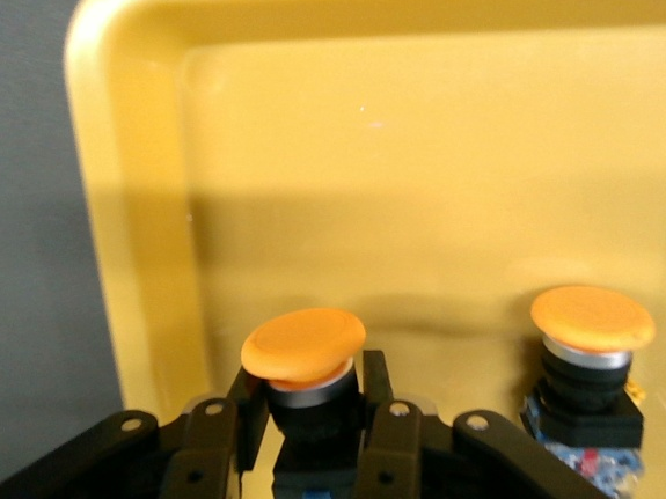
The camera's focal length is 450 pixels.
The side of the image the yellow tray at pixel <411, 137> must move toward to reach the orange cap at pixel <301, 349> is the left.
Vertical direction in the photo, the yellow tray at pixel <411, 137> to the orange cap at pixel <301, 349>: down.
